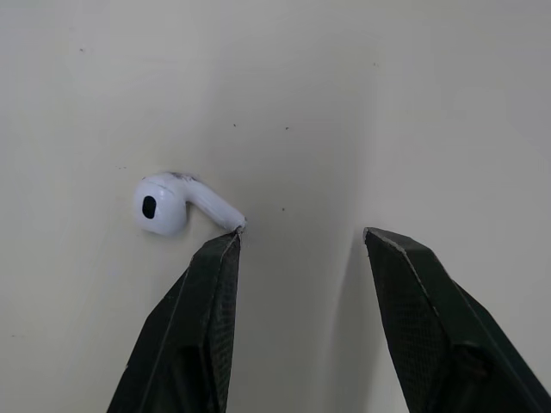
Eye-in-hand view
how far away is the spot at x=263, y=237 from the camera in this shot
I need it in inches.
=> 4.1 in
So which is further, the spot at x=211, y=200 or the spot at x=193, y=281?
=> the spot at x=211, y=200
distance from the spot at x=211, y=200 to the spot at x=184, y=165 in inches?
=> 0.5 in
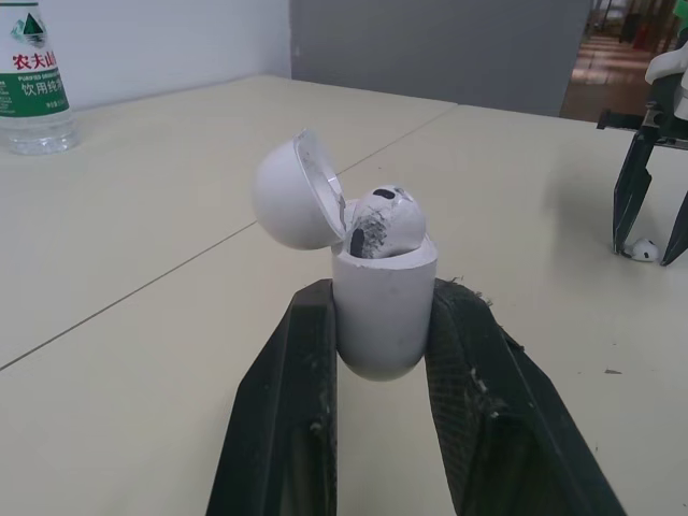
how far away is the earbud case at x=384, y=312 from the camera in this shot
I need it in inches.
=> 3.0 in
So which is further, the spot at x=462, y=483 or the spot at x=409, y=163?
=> the spot at x=409, y=163
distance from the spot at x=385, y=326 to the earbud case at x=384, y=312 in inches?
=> 0.1 in
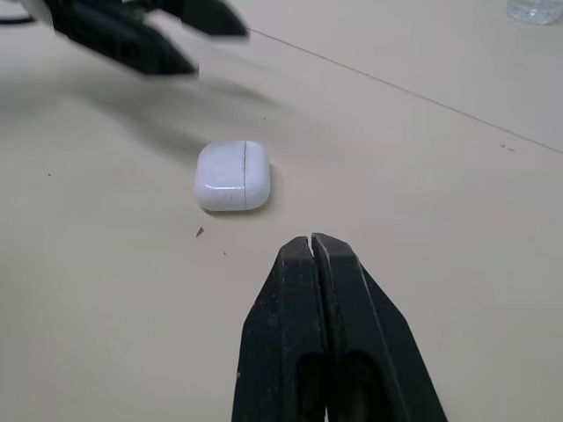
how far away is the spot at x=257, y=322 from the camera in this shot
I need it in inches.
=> 2.5 in
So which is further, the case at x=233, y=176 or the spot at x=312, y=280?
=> the case at x=233, y=176
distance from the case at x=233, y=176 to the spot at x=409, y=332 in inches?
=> 5.6 in
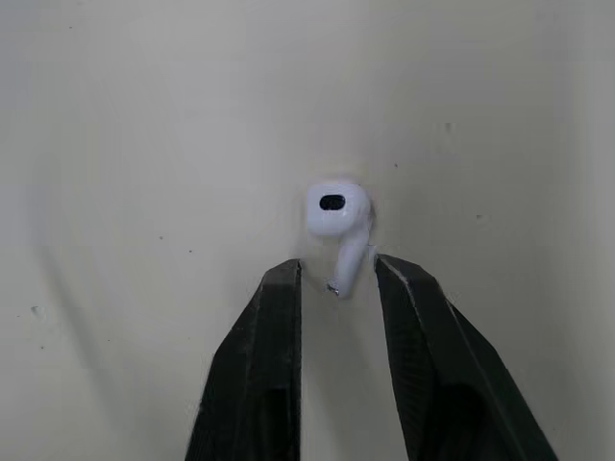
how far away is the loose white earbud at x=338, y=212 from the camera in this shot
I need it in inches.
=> 3.8 in
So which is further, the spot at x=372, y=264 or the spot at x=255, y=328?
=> the spot at x=372, y=264
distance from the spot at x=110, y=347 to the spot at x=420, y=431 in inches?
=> 4.1 in
